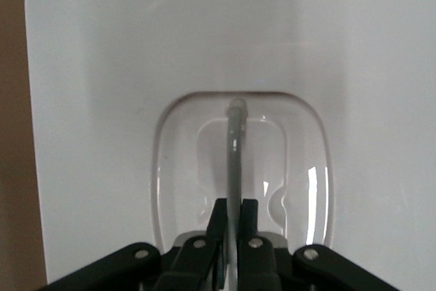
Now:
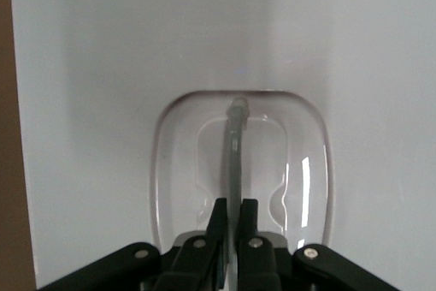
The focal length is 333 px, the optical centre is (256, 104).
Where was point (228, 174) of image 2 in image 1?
moved
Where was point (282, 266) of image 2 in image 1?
on the gripper
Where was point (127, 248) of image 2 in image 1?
on the gripper
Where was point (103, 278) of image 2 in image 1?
on the gripper
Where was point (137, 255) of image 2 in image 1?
on the gripper
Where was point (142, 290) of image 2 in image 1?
on the gripper
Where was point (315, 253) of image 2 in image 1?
on the gripper
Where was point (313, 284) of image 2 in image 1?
on the gripper
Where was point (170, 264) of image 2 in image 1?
on the gripper
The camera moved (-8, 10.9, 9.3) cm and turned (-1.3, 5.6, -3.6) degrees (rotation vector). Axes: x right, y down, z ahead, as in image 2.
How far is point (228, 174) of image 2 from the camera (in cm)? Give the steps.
In image 1: it moved, so can't triangulate
Depth ≈ 17.0 cm
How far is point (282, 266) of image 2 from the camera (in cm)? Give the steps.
In image 1: it moves with the camera, so can't triangulate
Depth ≈ 11.1 cm
